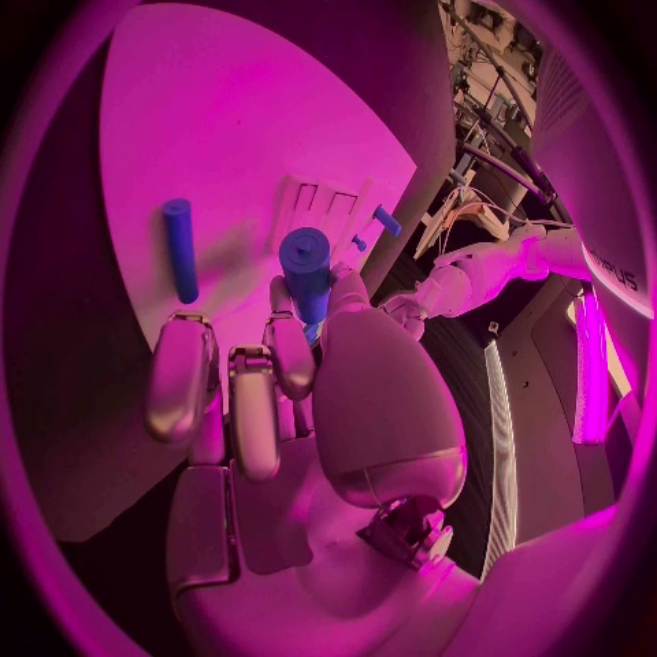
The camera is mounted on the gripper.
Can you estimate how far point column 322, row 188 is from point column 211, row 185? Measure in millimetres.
80
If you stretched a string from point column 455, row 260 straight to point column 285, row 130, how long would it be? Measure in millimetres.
402
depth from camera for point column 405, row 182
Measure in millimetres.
269
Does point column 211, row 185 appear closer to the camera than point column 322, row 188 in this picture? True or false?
true
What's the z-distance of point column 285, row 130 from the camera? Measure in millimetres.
85
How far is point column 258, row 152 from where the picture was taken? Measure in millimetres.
83
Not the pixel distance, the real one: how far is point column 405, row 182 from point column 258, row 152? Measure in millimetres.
290
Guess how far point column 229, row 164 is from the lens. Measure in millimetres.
76
